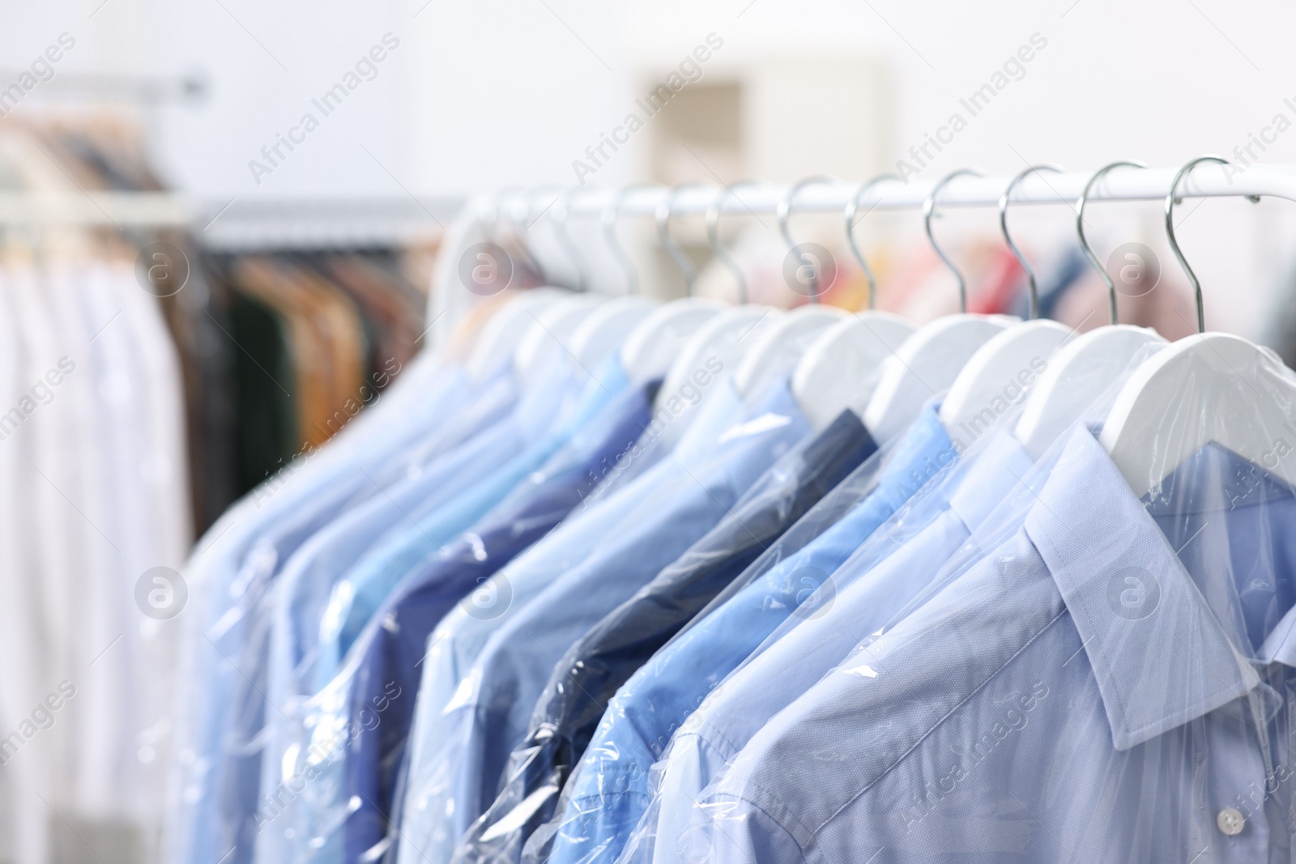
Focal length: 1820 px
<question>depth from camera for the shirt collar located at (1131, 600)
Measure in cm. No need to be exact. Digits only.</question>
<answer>86</answer>
